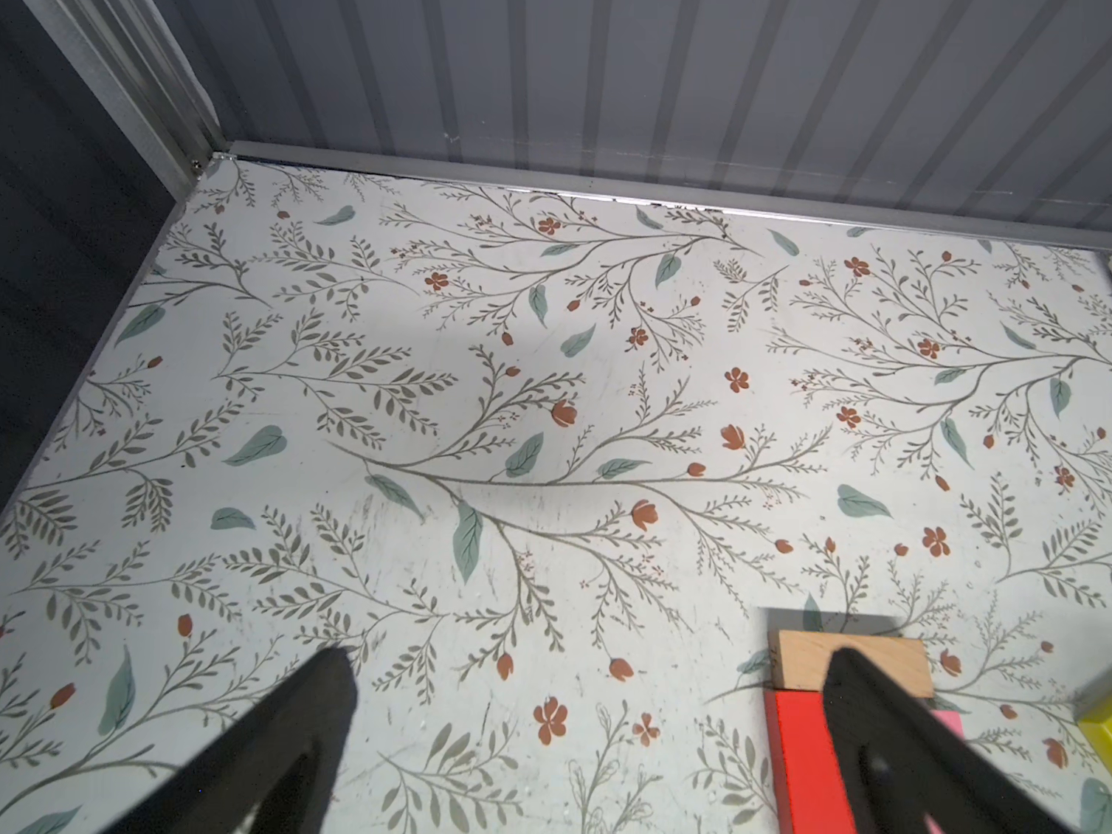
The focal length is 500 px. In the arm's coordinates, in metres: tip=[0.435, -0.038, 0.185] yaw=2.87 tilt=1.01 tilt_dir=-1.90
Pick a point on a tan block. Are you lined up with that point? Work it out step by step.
Tan block: at (800, 651)
Going straight down, the gripper lands at: (552, 691)
Offset right in the picture ~ 0.121 m
Offset up in the picture ~ 0.016 m
Picture right, in the arm's axes = (cos(yaw), sin(yaw)) = (cos(2.87), sin(2.87)) = (-0.963, 0.268)
Picture up, in the arm's axes = (-sin(yaw), cos(yaw)) = (-0.268, -0.963)
Move = offset right * picture right + offset up * picture up = 0.121 * (-0.963, 0.268) + 0.016 * (-0.268, -0.963) = (-0.121, 0.017) m
Goal = tip + move = (0.435, -0.038) + (-0.121, 0.017) = (0.314, -0.021) m
Length of the move = sqrt((-0.121)**2 + 0.017**2) = 0.122 m
Lined up (within 0.02 m)? 0.122 >= 0.02, so no
